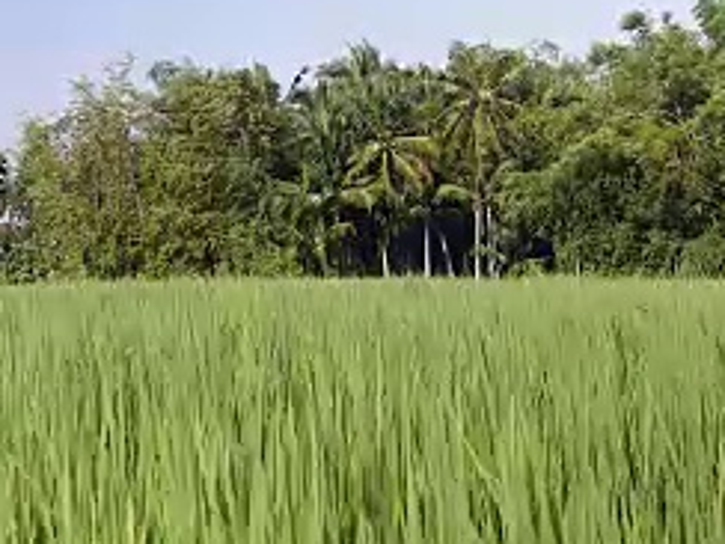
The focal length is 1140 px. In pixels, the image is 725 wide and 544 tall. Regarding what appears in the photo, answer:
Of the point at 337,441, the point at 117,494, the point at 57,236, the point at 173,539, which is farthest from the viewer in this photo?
the point at 57,236

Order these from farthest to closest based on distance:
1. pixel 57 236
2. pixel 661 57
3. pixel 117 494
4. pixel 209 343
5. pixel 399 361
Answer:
pixel 57 236 → pixel 661 57 → pixel 209 343 → pixel 399 361 → pixel 117 494

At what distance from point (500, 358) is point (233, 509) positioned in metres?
2.03

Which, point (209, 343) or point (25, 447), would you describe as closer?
point (25, 447)

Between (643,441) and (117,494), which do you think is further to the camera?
(643,441)

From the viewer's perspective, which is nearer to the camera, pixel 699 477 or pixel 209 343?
pixel 699 477

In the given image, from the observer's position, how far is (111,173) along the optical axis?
3795cm

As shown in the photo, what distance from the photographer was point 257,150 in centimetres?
4168

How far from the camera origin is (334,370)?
2.79m

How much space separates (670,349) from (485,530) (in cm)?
223

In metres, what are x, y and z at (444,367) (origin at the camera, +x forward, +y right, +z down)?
(2.82, 0.20, 0.23)

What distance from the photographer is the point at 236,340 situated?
3.84 metres

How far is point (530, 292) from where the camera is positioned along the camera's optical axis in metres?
8.06

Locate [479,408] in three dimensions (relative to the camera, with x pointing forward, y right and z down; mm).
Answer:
(2141, 221, 257)

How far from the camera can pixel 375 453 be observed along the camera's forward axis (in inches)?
62.9

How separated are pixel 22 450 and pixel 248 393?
546 mm

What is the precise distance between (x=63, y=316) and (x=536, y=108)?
113 ft

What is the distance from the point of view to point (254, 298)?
6.40 metres

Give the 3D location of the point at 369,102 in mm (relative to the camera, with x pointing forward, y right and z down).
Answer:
(42989, 276, -6436)

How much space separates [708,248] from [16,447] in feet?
79.2

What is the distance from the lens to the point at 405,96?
43765mm

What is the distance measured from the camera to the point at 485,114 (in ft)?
136

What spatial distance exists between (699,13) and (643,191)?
621 centimetres
